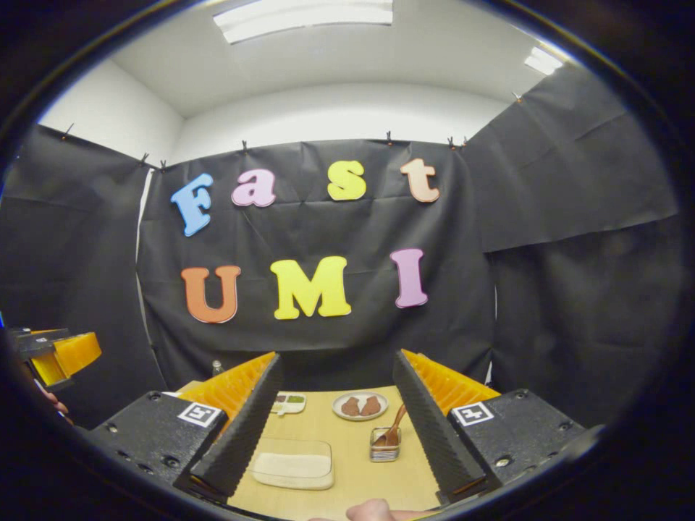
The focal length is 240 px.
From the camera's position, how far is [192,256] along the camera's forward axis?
0.96 m

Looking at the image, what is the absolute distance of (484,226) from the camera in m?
1.06

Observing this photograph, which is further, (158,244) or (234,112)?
(234,112)

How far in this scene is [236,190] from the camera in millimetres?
1046

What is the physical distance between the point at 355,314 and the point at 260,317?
430 mm

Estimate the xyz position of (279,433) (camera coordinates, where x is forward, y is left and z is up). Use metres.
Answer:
(0.513, 0.204, -0.619)

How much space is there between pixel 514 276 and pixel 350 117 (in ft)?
5.22

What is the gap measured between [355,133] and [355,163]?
1.004ft

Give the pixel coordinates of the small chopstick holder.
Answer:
(384,450)

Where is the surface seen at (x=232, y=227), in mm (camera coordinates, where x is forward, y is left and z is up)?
(1019, 554, 183)

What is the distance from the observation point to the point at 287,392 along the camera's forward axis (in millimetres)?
799

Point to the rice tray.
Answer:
(293, 463)

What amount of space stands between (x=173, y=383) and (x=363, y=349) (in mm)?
1056

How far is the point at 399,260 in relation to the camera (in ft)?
3.49

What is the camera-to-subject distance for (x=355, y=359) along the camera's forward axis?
3.237ft

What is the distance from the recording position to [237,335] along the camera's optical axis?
0.94 meters

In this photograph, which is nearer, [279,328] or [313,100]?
[279,328]

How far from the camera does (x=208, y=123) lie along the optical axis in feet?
4.57

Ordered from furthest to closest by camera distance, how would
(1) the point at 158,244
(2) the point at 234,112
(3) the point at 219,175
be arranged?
(2) the point at 234,112 > (3) the point at 219,175 > (1) the point at 158,244
